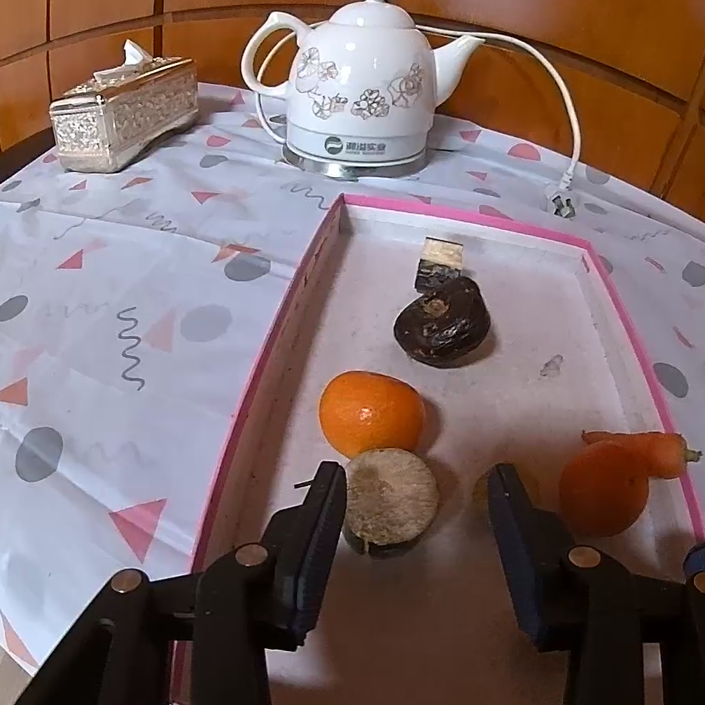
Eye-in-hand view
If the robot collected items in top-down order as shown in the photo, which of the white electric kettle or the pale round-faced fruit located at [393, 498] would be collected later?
the pale round-faced fruit
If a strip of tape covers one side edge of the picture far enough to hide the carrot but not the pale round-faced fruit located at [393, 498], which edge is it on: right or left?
right
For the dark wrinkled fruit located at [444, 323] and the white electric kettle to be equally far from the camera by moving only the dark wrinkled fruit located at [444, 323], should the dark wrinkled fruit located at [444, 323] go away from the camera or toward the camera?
away from the camera
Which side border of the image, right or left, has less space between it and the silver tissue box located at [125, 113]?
left
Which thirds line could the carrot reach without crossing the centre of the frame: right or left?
right
